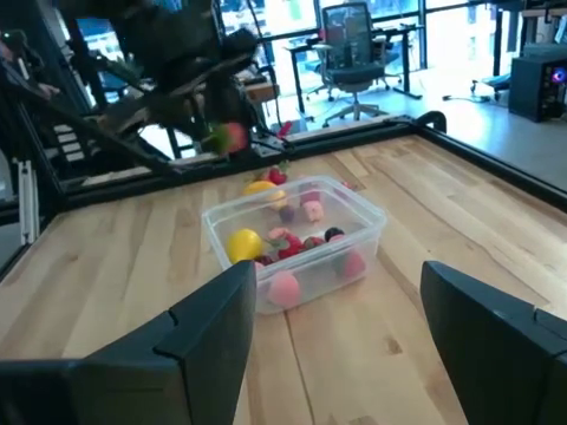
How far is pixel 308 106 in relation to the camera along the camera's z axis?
366.3 centimetres

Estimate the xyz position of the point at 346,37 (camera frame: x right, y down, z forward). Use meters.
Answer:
(0.575, -1.585, 3.429)

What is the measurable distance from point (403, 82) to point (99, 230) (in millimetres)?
3658

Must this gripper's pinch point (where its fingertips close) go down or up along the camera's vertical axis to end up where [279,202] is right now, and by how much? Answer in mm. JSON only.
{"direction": "up", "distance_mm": 32}

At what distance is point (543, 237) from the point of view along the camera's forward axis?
407 mm

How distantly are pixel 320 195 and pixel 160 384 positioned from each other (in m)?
0.444

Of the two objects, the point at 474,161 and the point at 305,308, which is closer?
the point at 305,308

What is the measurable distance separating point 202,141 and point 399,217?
26.9 cm

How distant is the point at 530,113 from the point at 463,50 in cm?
133.7

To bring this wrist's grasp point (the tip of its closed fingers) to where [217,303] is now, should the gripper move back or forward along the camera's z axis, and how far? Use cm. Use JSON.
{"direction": "back", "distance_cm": 3.1}

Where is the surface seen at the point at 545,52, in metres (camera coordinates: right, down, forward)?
(2.119, -1.298, 2.933)

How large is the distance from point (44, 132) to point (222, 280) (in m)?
0.765

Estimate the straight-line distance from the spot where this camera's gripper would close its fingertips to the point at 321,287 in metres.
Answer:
0.284

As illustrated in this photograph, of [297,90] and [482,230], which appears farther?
[297,90]

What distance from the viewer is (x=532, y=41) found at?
328.0 cm

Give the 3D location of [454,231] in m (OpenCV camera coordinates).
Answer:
(0.207, 0.024, 0.451)

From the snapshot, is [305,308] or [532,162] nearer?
[305,308]

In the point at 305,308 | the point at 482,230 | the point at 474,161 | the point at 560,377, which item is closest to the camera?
the point at 560,377

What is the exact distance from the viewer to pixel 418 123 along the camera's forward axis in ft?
2.599

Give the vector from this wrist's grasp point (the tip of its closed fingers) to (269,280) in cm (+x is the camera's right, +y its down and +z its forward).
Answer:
(-3.1, 4.3, 24.6)

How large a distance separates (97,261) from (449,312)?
0.552 m

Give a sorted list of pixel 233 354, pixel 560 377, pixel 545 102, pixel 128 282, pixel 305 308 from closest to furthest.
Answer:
pixel 560 377, pixel 233 354, pixel 305 308, pixel 128 282, pixel 545 102

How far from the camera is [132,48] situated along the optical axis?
0.389m

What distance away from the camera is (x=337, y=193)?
450mm

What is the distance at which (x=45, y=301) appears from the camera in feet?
1.578

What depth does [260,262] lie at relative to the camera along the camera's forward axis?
1.388 ft

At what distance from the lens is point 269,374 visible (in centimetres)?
31.6
